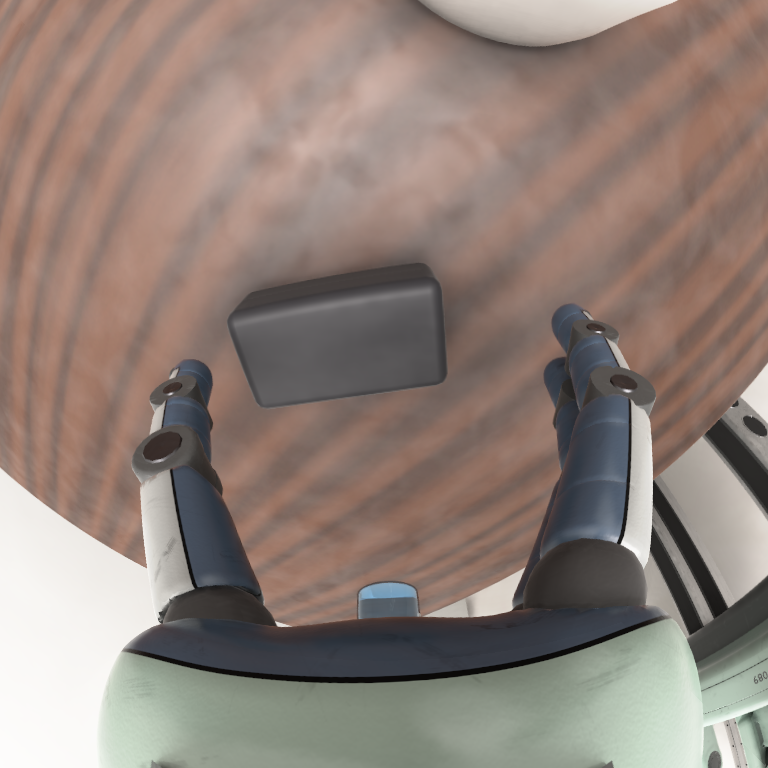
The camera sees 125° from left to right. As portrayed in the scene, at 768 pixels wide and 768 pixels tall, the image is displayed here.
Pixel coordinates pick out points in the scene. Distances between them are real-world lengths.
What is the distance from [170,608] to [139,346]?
177mm

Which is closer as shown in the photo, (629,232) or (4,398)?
(629,232)

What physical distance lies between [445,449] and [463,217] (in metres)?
0.140

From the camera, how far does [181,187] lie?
128 millimetres

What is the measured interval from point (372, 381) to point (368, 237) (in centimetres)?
6.5

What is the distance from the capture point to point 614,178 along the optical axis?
0.130 metres

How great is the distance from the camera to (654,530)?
638mm

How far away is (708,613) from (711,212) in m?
0.824

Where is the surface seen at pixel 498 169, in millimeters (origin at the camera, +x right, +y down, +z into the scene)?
(51, -96, 132)

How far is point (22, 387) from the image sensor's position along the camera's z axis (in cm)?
18.0

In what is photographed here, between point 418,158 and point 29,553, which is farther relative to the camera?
point 29,553

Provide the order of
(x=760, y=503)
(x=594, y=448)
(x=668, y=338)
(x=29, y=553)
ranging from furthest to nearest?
(x=29, y=553)
(x=760, y=503)
(x=668, y=338)
(x=594, y=448)

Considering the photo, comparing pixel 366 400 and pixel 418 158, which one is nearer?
pixel 418 158

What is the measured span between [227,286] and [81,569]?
0.698m

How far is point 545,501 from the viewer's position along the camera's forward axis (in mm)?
260

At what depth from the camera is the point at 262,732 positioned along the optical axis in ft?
0.061

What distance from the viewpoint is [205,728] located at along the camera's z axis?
0.74 inches

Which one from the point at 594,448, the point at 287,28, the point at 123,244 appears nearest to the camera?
the point at 594,448

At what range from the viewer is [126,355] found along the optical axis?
17.4cm

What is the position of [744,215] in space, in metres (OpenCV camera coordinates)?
(0.247, -0.115, 0.129)

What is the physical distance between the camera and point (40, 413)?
19.5 cm

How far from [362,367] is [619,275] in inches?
5.91

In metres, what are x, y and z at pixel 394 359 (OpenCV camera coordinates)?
(0.004, -0.010, 0.144)
